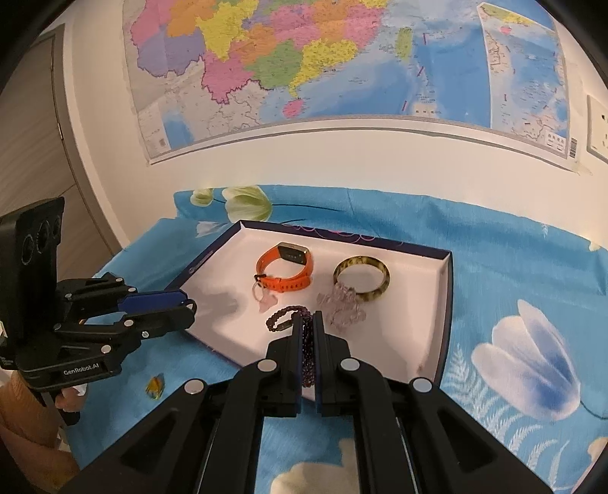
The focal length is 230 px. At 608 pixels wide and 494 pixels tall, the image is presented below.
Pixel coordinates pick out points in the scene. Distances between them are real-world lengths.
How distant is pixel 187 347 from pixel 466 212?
386 mm

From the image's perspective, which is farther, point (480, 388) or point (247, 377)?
point (480, 388)

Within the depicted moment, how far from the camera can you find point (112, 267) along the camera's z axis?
382 mm

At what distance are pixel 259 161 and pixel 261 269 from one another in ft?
0.716

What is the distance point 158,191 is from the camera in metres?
0.604

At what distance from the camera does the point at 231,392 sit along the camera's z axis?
0.210 ft

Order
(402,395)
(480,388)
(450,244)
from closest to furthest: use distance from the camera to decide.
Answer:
(402,395) → (480,388) → (450,244)

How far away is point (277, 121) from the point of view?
319 millimetres

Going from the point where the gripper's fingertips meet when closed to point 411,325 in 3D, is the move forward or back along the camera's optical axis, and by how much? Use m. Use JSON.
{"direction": "forward", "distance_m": 0.068}

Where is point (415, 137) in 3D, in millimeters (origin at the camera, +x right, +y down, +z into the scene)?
(145, -164, 248)

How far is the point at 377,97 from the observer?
0.771ft

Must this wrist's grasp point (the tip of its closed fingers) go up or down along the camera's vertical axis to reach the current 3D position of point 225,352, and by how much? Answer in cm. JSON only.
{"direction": "down", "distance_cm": 5.2}

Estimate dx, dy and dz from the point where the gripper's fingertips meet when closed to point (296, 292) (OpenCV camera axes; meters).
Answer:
(-0.011, -0.004, 0.126)

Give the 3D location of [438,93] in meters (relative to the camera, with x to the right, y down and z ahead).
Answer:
(0.163, -0.207, 0.194)

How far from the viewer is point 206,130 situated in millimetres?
384

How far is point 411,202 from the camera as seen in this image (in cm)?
29.5

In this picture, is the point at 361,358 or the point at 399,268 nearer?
the point at 361,358

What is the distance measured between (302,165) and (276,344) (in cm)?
32.3

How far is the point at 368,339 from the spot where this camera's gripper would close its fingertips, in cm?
9.3

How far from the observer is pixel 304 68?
0.794 ft

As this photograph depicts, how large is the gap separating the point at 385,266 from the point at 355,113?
20.8 cm

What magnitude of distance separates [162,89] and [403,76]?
1.644 ft

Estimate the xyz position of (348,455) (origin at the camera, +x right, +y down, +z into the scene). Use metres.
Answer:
(0.031, 0.138, 0.123)

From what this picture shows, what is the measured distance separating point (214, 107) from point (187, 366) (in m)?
0.425

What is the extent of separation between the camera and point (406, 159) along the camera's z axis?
27.5cm

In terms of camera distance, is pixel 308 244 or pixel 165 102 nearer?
pixel 308 244

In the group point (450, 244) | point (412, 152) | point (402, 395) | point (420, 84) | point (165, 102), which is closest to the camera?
point (402, 395)
